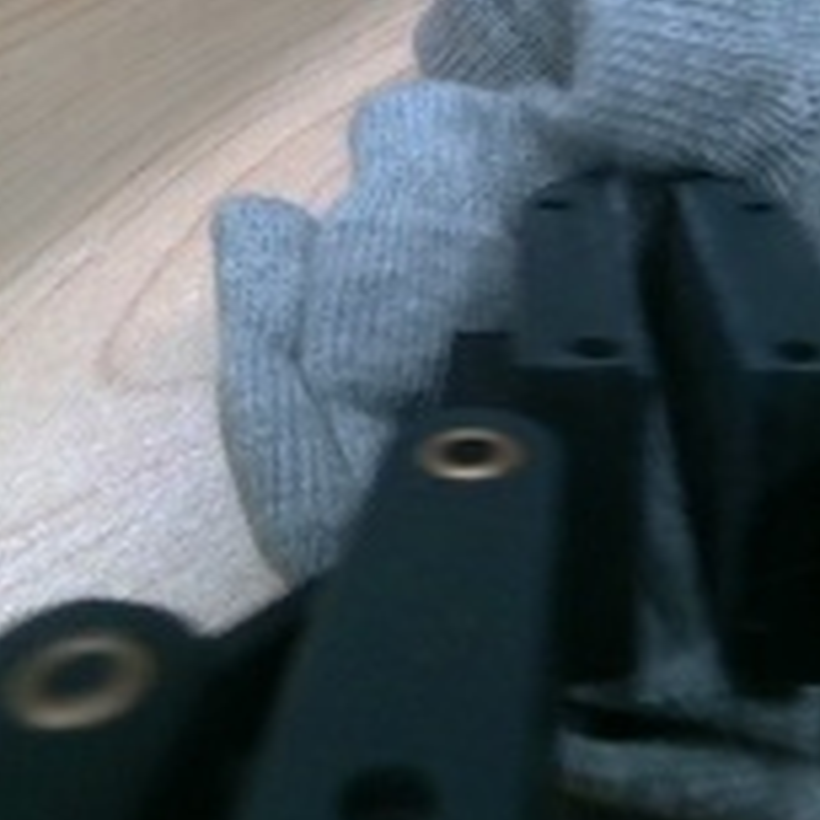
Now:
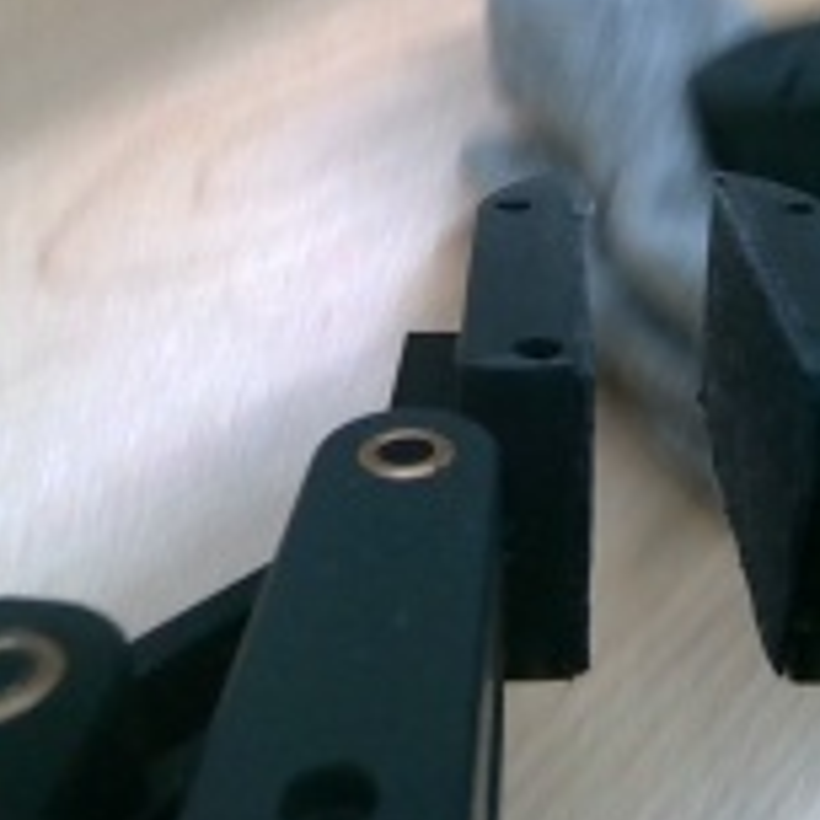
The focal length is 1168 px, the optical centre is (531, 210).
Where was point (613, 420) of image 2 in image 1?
hidden
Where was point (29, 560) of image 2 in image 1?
hidden
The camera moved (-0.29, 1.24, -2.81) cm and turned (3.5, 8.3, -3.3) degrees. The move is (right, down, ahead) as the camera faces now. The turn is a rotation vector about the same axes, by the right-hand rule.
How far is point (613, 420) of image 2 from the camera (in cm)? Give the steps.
In image 1: hidden, so can't triangulate
Depth ≈ 13.5 cm
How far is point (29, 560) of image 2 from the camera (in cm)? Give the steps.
In image 1: hidden, so can't triangulate
Depth ≈ 11.7 cm
